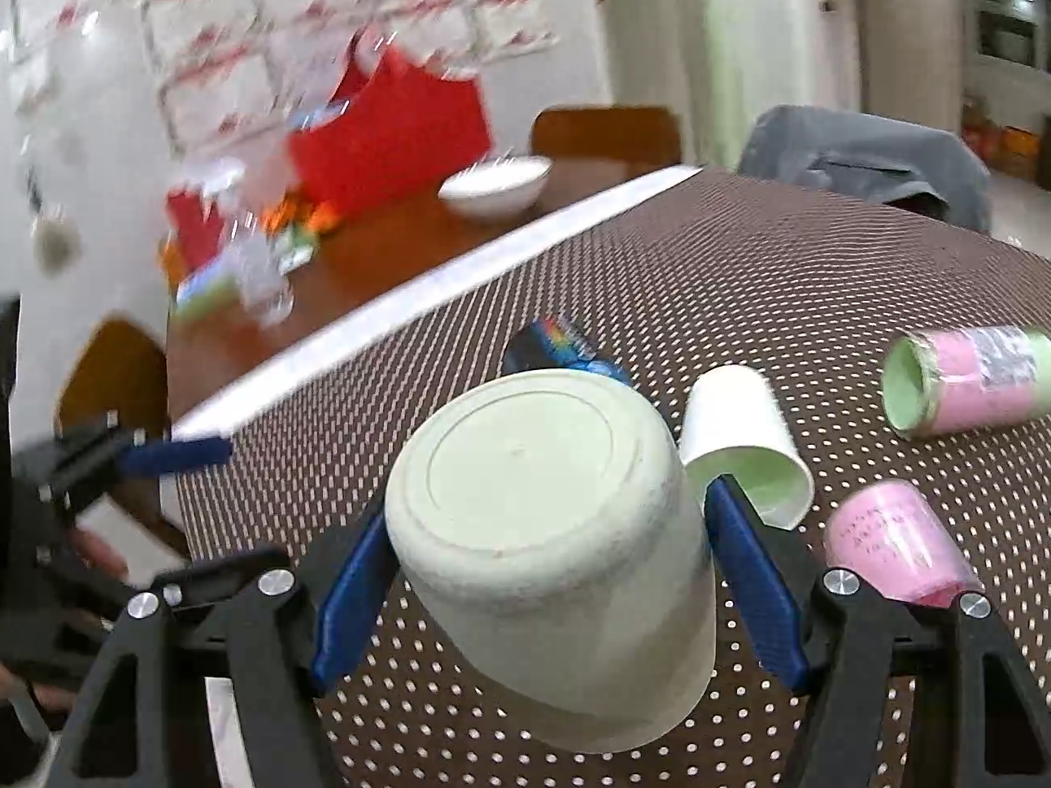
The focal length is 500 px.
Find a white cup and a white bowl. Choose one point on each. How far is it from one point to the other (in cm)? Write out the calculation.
White cup: at (546, 522), depth ≈ 7.9 cm
White bowl: at (514, 189), depth ≈ 66.8 cm
Difference in the image plane ≈ 26.3 cm
Depth difference = 66.8 - 7.9 = 58.9 cm
Distance = √(difference in the image plane² + depth difference²) = √(26.3² + 58.9²) = 64.5 cm
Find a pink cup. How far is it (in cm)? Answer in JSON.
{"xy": [884, 533], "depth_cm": 16.7}
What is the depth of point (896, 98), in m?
2.604
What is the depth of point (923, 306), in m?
0.373
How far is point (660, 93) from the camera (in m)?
2.193
